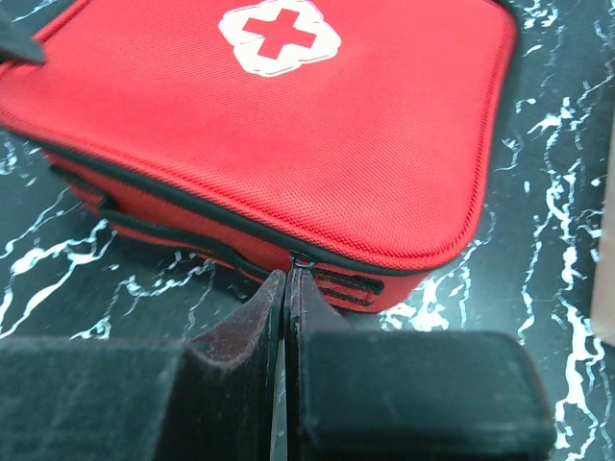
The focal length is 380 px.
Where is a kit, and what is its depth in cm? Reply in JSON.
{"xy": [272, 134], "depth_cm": 17.6}
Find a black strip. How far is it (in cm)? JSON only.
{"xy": [163, 191], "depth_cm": 16.2}
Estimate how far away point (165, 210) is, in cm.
18.4
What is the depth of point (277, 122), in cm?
18.0
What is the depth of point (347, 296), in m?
0.197
